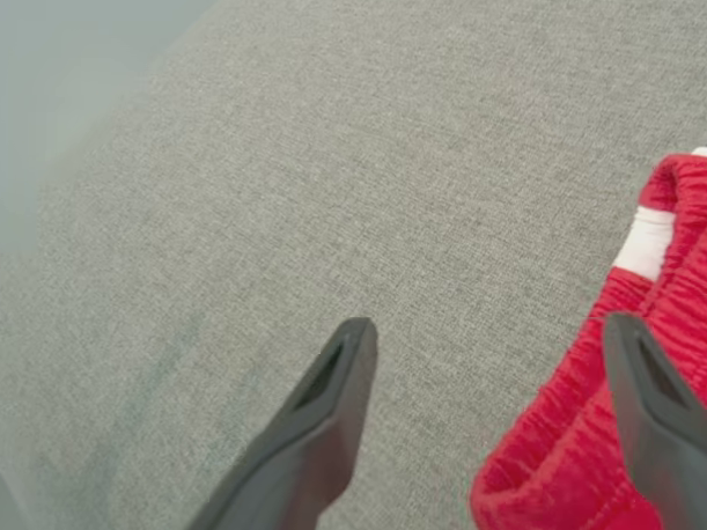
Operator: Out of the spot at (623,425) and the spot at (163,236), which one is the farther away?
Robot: spot at (163,236)
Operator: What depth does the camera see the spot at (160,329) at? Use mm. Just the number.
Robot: 267
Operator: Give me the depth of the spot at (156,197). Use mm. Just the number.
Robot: 327
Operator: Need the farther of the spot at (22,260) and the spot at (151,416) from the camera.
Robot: spot at (22,260)
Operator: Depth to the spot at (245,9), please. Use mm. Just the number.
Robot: 425
